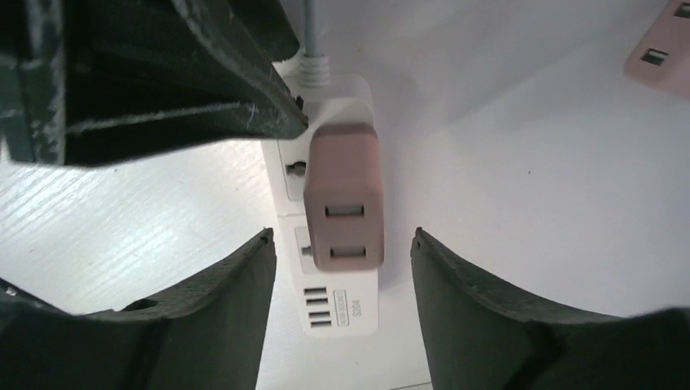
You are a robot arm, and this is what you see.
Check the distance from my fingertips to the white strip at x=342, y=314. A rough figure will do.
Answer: 82 millimeters
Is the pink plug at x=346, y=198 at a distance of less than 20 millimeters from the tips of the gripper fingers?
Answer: nope
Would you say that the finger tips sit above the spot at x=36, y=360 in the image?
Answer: yep
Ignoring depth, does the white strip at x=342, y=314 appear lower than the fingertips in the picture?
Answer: yep
